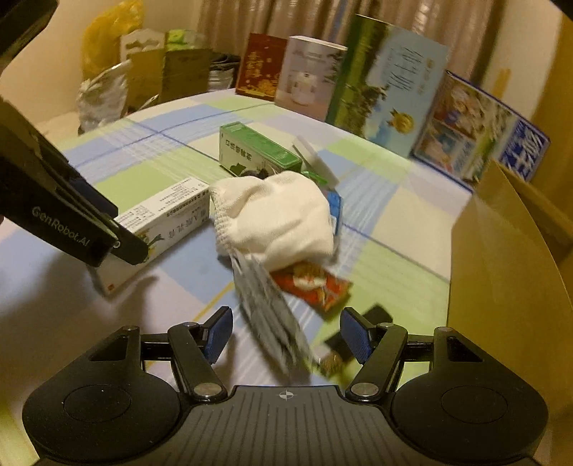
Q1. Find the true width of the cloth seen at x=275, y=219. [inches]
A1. About 3.5 inches across.

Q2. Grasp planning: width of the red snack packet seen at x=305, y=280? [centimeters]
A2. Looks like 2.9 centimeters.

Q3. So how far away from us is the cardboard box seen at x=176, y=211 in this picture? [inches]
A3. It's 8.0 inches away.

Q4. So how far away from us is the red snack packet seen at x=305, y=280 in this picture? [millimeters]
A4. Its depth is about 203 millimeters.

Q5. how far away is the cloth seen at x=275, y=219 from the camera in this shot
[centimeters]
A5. It's roughly 19.6 centimeters from the lens.

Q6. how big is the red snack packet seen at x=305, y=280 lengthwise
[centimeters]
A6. Roughly 5.1 centimeters at its longest.

